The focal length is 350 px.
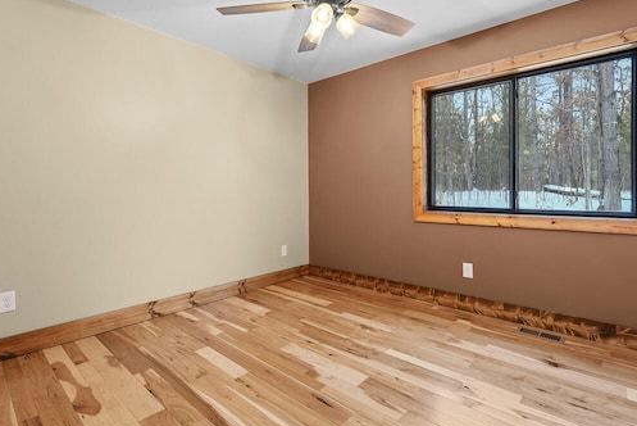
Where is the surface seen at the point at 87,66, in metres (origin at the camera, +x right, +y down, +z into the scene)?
(-1.63, -1.04, 2.34)

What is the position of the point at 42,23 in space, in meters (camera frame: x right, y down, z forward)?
(-1.79, -1.23, 2.12)

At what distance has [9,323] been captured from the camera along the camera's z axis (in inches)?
82.3

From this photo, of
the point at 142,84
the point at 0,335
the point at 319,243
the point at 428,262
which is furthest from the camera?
the point at 319,243

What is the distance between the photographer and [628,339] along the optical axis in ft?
7.64

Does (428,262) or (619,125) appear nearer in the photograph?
(619,125)

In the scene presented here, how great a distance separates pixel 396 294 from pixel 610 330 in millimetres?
1555

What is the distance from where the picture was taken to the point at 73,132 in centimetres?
231

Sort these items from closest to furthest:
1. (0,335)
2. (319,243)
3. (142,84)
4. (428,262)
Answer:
(0,335) < (142,84) < (428,262) < (319,243)

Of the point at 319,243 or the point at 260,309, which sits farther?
the point at 319,243

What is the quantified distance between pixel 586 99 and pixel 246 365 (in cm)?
294

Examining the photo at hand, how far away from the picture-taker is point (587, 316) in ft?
8.08

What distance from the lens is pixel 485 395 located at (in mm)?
1803

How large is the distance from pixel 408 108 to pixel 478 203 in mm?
1073

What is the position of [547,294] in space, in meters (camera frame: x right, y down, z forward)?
(1.66, 0.58, 2.62)

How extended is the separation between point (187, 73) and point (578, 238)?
3269 millimetres

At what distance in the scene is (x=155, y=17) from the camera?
2.46 meters

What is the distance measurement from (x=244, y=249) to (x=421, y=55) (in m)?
2.50

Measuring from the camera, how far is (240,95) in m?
3.35

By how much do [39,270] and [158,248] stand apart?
0.78 m

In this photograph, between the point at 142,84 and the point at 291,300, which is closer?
the point at 142,84

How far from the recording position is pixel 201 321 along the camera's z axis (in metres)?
2.72

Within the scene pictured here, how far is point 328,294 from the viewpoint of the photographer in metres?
3.44
